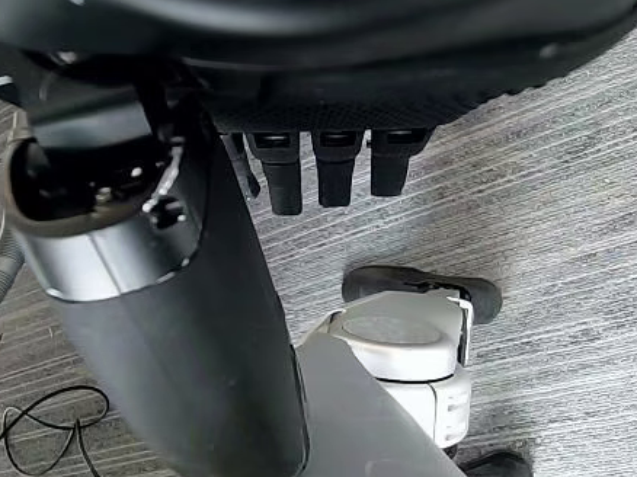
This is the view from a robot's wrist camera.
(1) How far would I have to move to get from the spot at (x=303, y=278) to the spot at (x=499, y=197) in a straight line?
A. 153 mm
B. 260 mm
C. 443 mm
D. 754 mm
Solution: B.
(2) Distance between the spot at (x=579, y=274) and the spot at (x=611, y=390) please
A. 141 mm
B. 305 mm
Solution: A.
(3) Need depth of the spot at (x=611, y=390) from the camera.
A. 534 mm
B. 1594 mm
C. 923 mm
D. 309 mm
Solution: A.
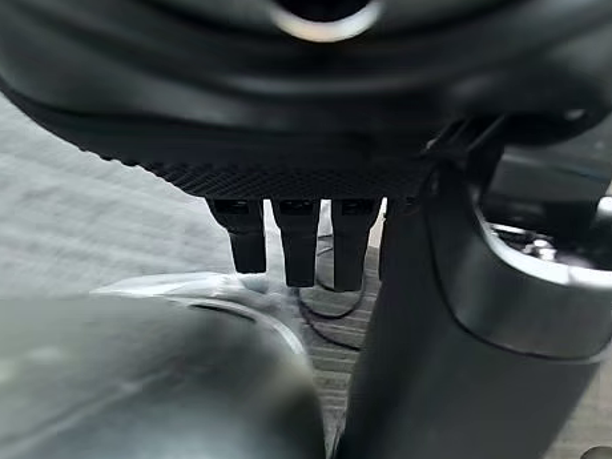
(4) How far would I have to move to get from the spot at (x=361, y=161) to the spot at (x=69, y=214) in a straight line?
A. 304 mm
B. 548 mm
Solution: B.
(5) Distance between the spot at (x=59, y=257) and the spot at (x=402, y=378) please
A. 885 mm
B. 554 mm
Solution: B.
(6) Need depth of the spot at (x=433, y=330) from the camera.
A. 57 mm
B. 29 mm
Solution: A.
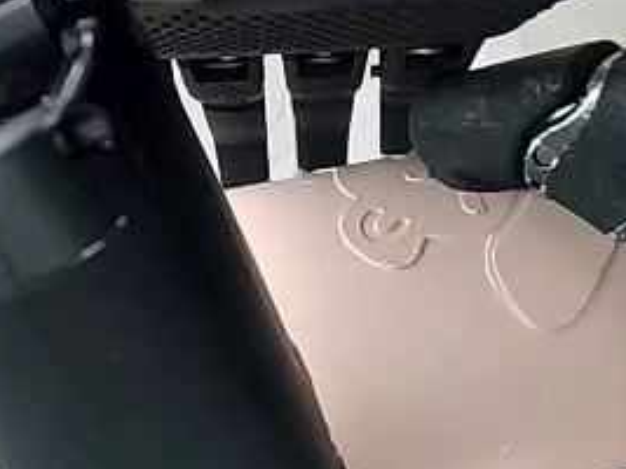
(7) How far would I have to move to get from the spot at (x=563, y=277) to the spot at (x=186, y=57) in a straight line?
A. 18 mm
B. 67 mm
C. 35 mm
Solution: B.
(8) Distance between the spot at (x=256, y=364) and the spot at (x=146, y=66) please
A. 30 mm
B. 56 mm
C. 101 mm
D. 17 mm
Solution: A.
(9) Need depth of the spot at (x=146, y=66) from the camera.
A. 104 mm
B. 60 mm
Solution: B.
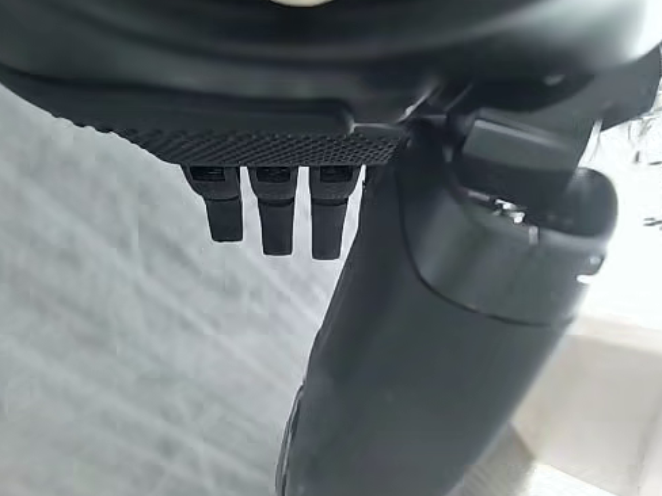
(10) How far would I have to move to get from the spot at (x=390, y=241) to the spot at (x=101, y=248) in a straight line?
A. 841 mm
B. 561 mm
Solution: B.
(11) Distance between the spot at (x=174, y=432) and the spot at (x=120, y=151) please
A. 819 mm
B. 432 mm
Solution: B.
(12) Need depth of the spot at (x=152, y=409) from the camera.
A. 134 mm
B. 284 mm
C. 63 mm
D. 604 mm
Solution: D.
